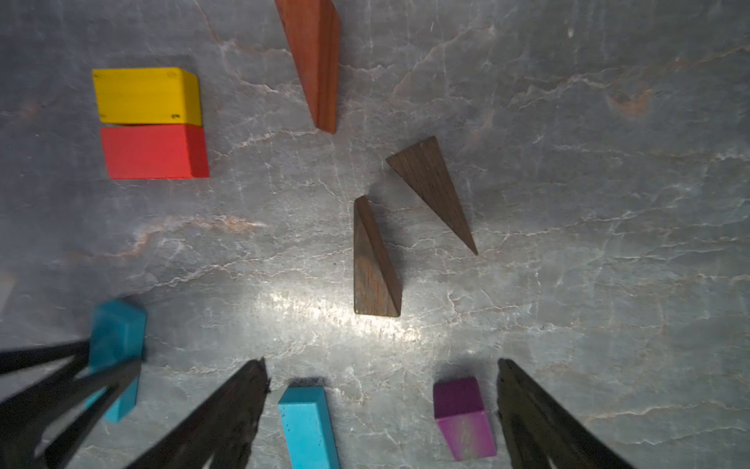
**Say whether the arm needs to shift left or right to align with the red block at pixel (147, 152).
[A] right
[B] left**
[B] left

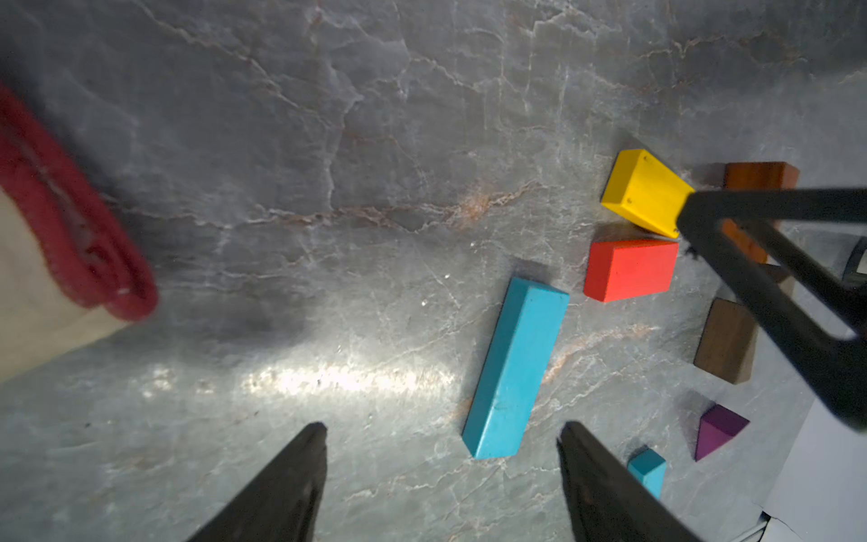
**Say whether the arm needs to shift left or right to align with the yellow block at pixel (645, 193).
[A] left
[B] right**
[B] right

